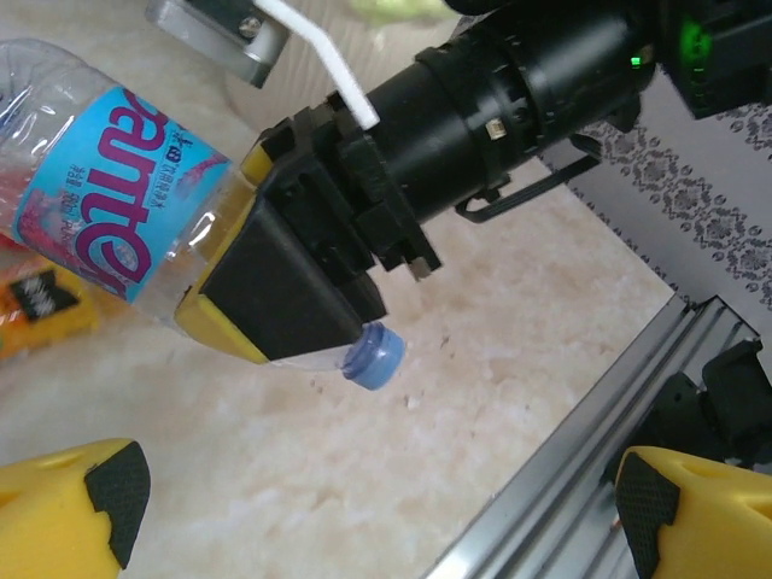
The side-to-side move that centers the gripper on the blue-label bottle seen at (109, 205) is 3.8 in to the left.
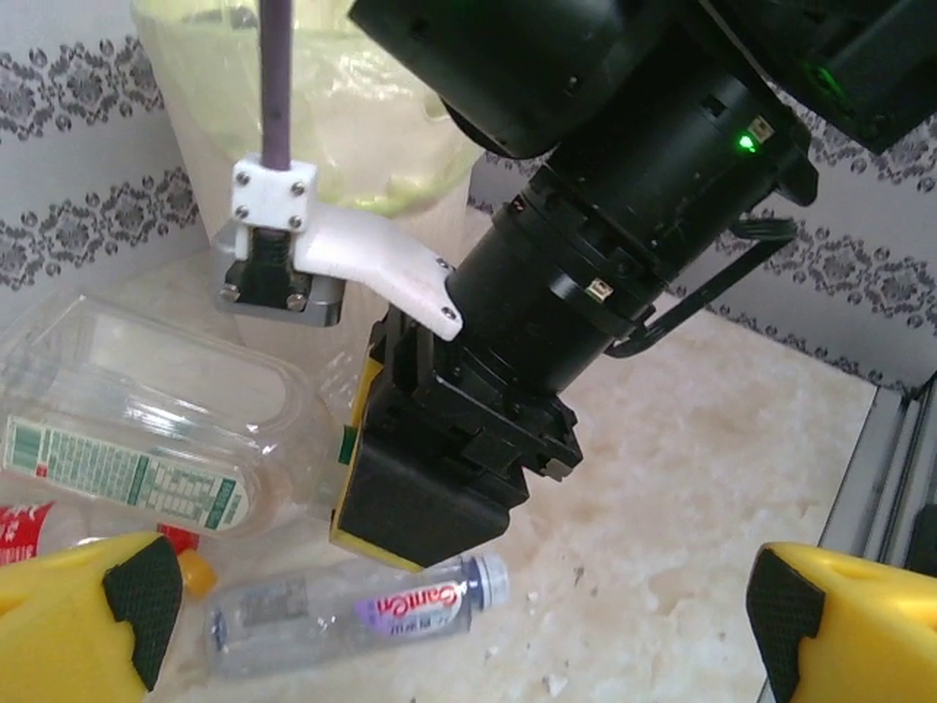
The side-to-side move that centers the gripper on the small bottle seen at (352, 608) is 2.8 in to the left.
